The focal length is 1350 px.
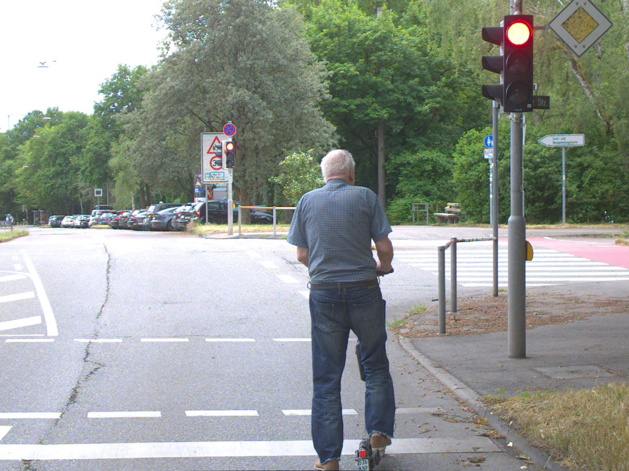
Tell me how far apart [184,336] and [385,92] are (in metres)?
46.8

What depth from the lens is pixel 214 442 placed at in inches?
337

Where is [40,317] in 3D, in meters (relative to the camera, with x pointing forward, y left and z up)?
(16.69, 3.40, -1.02)

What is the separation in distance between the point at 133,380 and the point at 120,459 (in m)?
3.43

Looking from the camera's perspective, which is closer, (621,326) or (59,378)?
(59,378)

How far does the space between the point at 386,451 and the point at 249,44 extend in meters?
45.3

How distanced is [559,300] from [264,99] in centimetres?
3312

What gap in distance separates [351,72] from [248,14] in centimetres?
998

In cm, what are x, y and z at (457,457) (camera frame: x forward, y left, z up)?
(818, -87, -134)

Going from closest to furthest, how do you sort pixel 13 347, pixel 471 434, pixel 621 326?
pixel 471 434, pixel 13 347, pixel 621 326

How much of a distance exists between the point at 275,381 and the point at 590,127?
34270mm

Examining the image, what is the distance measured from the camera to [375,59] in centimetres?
6022

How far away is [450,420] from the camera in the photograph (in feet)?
30.9

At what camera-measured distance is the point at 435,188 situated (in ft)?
197

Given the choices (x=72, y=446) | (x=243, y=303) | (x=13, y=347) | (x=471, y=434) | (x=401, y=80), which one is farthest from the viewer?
(x=401, y=80)

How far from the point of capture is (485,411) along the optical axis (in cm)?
969

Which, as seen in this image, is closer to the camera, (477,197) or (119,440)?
(119,440)

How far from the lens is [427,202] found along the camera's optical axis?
59.1 m

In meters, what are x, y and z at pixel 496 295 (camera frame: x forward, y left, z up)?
(20.28, -2.73, -0.90)

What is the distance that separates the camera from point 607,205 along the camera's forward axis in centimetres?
4464

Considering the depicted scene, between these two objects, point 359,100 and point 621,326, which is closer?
point 621,326

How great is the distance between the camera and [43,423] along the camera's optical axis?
362 inches

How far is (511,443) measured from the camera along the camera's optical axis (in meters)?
8.58
